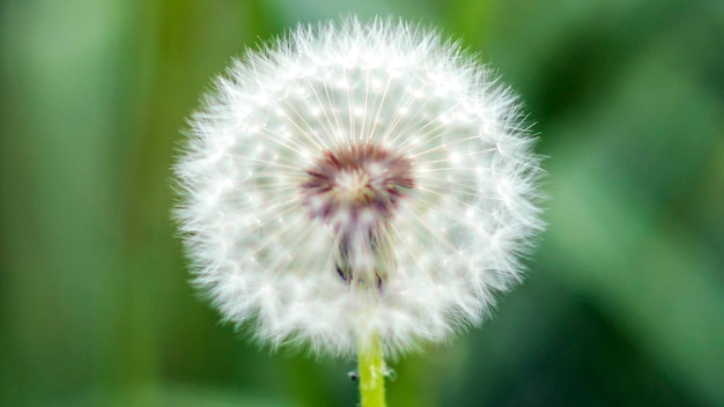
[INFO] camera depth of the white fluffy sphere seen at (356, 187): 0.136 meters
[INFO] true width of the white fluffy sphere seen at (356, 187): 0.042 meters
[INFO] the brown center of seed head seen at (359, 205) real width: 0.011 meters
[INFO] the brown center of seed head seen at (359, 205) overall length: 0.015 meters
